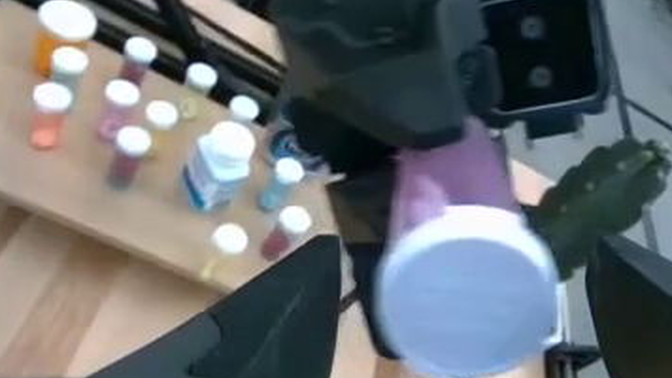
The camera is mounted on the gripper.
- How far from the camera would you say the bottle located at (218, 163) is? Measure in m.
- Roughly 0.529 metres from the viewpoint.
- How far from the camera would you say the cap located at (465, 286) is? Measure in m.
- Roughly 0.087 metres from the viewpoint.
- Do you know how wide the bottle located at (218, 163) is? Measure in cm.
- Roughly 5.3 centimetres.
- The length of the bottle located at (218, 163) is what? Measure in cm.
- About 8.8 centimetres, I think.
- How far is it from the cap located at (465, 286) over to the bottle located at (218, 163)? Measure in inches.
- 18.7 inches
